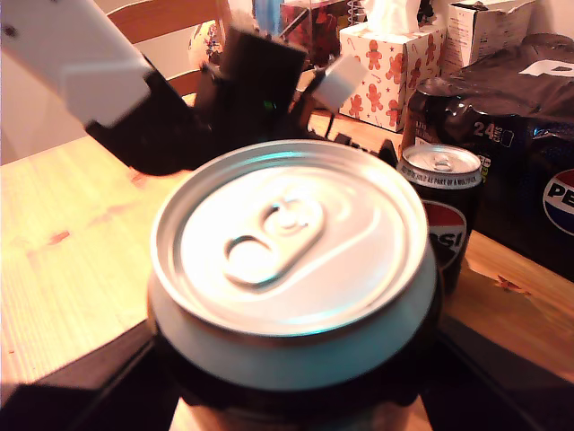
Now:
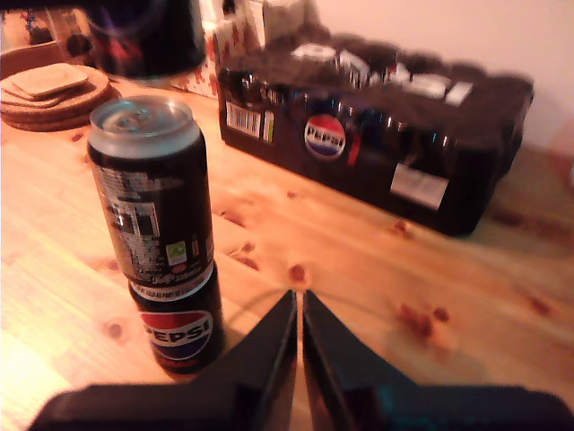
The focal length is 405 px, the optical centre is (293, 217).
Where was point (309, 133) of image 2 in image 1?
[553, 194]
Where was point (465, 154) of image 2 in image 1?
out of view
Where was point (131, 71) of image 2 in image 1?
moved
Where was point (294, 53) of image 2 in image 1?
[526, 73]
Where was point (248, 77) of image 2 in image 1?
[457, 105]
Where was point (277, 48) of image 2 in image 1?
[496, 67]
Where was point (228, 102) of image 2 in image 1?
[418, 138]
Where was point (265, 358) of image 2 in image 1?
on the gripper
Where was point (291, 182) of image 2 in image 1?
[504, 263]
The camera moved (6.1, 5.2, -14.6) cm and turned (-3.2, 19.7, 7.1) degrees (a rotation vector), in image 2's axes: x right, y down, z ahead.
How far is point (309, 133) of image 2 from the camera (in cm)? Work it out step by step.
In image 1: (553, 194)
Lens distortion: small
With the camera's turn undone = (553, 194) rotated by (3.2, -19.7, -7.1) degrees = (382, 156)
Shift in x = 382 - 309 = 73 px
Pixels from centre = 382 - 293 = 89 px
Depth = (focal length × move right - pixels from centre × move ahead) / shift = (405 × 6.1 - 89 × (-14.6)) / 73 = (2470.5 - (-1299.4)) / 73 = 3769.9 / 73 = 51.6 cm
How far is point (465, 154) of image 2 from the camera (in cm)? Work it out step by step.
In image 1: out of view, so can't triangulate
Depth by eye ≈ 42.8 cm
